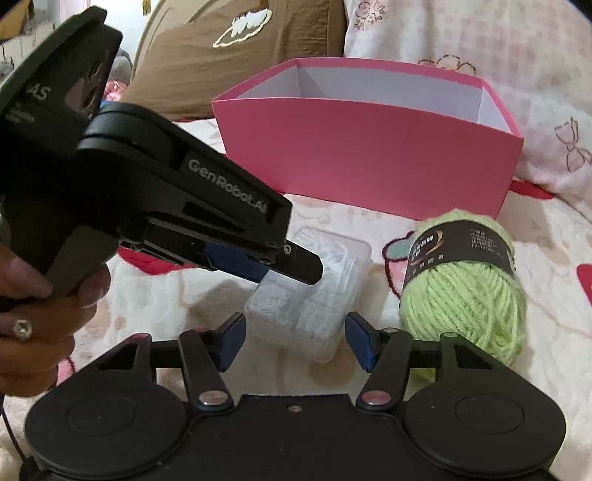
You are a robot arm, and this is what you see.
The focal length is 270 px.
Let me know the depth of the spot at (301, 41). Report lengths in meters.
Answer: Approx. 0.369 m
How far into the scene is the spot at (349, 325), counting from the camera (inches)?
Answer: Approx. 5.0 in
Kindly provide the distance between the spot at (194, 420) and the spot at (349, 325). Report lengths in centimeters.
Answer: Approx. 9.0 cm
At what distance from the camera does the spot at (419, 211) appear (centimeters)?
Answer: Approx. 23.3 cm
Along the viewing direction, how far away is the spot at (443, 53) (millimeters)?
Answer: Approx. 275 mm
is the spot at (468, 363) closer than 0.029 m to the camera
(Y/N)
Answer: N
